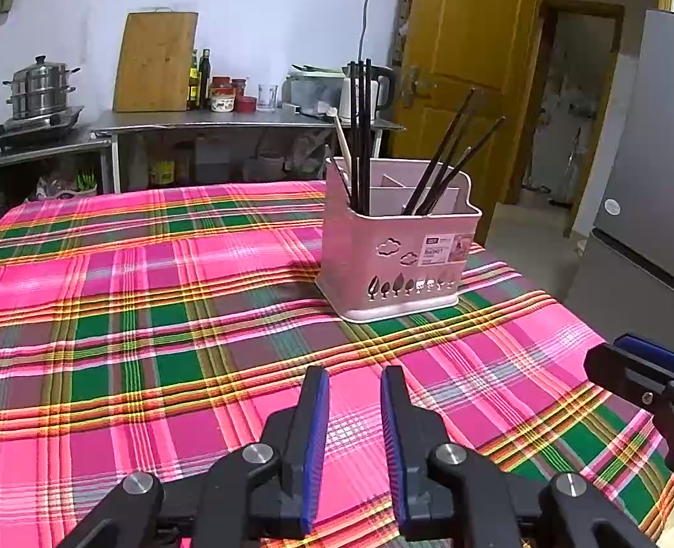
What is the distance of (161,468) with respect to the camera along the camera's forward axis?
220mm

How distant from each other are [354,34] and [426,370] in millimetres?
1840

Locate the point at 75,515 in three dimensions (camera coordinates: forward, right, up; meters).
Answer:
(0.170, -0.165, -0.148)

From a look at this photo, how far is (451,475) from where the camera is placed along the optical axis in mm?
70

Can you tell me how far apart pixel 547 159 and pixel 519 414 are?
392.0 cm

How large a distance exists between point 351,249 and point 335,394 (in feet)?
0.44

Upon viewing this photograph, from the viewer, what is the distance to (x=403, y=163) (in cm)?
42.8

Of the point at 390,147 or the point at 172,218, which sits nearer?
the point at 172,218

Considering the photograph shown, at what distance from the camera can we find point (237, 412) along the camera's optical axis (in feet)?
0.90

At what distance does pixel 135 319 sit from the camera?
344mm

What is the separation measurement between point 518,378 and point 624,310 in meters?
0.96

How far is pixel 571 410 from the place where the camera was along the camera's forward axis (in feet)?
0.98

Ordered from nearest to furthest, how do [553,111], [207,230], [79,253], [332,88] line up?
[79,253] → [207,230] → [332,88] → [553,111]

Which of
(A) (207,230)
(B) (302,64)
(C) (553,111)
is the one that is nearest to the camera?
(A) (207,230)

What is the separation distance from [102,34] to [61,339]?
5.141 ft

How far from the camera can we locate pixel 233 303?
387 millimetres

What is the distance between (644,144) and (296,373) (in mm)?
1175

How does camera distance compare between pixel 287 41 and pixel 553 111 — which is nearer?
pixel 287 41

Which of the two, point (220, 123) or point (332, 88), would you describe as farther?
point (332, 88)

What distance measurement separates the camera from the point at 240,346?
1.097 ft

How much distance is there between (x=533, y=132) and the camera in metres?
3.17

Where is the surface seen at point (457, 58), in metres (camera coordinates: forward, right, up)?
(1.566, 0.544, 0.997)

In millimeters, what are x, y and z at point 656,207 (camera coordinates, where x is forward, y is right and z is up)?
(854, 920, 196)
